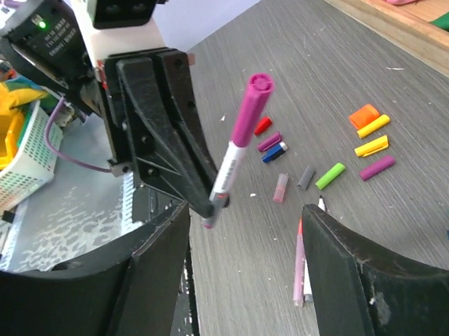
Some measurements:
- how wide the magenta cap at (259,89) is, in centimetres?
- 1.0 cm.
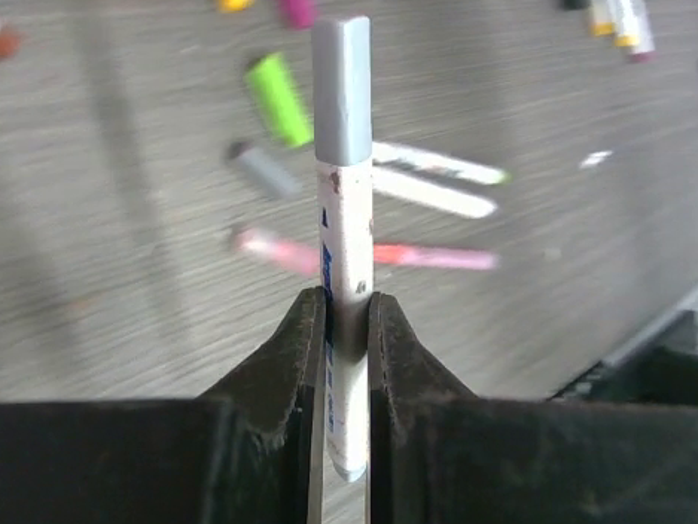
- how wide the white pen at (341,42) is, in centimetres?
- 1.2 cm.
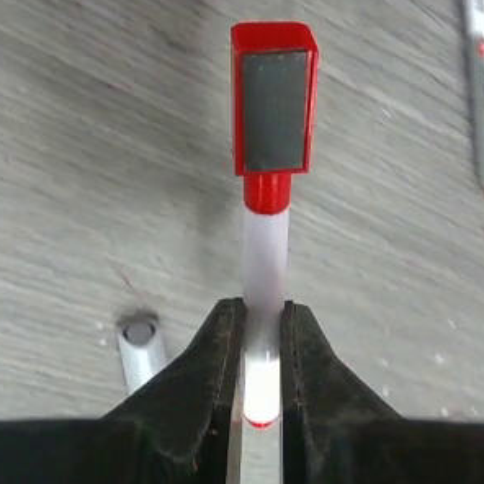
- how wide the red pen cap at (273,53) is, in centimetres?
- 1.3 cm.
